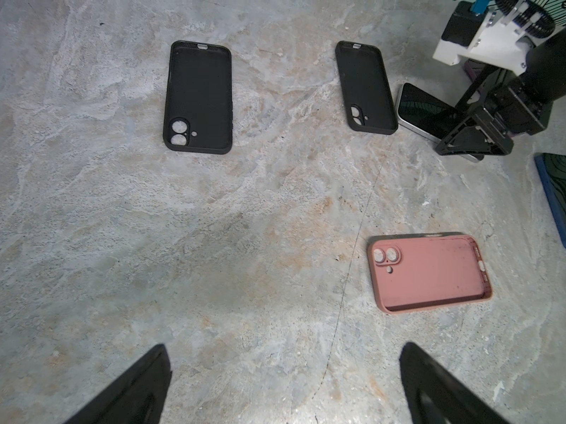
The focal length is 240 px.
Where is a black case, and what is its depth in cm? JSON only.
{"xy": [200, 72], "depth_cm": 30.1}
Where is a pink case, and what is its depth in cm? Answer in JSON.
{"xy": [438, 276], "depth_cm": 28.2}
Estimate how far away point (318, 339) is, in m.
0.237
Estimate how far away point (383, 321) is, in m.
0.255
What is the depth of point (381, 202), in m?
0.300
